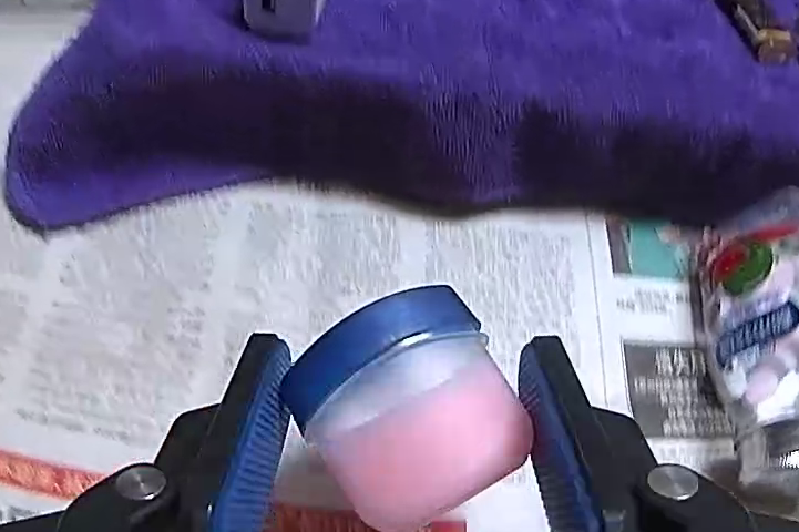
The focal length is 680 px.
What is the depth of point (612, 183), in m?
0.195
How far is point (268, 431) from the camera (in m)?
0.100
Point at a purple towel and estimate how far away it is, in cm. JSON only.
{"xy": [534, 8], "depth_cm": 26.1}
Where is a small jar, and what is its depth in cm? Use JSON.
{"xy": [405, 403], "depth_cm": 10.3}
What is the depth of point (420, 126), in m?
0.180
